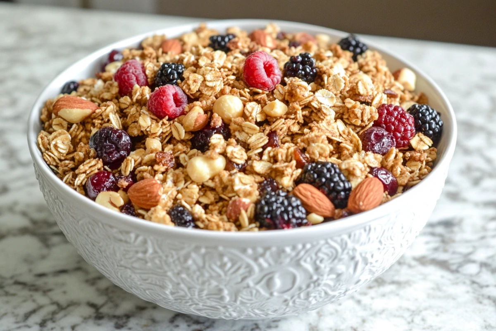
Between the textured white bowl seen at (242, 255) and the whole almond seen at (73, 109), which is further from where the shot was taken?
the whole almond

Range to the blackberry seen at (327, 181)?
352 mm

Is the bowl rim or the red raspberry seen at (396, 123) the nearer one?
the bowl rim

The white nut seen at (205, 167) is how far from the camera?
361 mm

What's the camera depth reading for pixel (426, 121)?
403 mm

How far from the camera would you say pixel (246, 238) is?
321 mm

